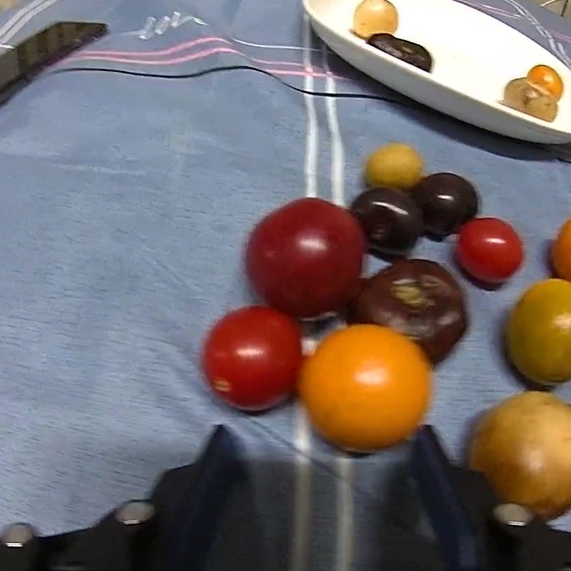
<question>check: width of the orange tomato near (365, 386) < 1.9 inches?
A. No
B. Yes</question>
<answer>B. Yes</answer>
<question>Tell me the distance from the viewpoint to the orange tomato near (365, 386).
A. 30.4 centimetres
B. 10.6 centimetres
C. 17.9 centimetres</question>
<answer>B. 10.6 centimetres</answer>
